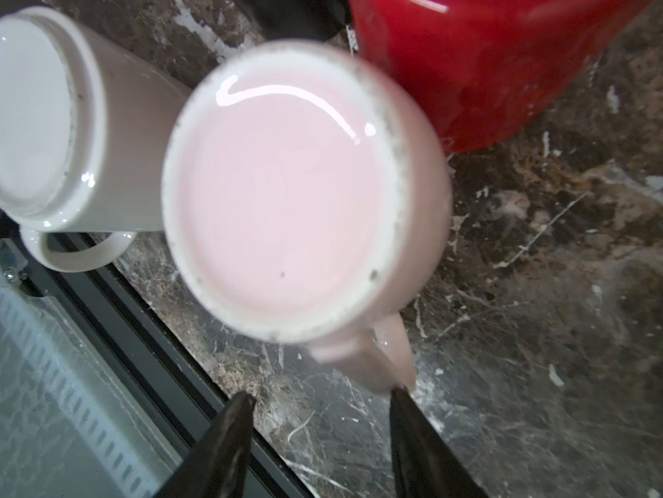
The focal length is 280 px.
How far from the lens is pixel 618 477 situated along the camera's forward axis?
5.11 inches

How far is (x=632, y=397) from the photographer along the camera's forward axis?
4.97 inches

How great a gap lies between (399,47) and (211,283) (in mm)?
74

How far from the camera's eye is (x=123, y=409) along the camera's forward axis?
0.204 metres

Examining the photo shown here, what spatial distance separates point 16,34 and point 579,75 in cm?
22.4

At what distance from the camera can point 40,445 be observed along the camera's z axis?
0.237 meters

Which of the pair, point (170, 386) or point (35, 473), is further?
point (35, 473)

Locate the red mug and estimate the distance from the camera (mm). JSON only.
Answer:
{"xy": [481, 65], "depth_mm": 68}

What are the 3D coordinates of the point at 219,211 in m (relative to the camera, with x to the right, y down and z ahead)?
(-0.026, -0.008, 0.063)

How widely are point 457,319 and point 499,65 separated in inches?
4.19

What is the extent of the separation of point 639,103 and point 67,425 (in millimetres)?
413

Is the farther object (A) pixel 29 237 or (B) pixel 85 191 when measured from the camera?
(A) pixel 29 237

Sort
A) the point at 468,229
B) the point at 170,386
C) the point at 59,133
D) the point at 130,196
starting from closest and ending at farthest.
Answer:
the point at 59,133
the point at 130,196
the point at 468,229
the point at 170,386

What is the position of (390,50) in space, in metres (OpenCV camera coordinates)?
(0.016, -0.051, 0.078)

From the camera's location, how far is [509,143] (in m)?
0.131

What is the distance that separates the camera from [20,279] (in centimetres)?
22.9

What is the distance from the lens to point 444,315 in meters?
0.144

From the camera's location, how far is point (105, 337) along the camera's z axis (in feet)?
0.690
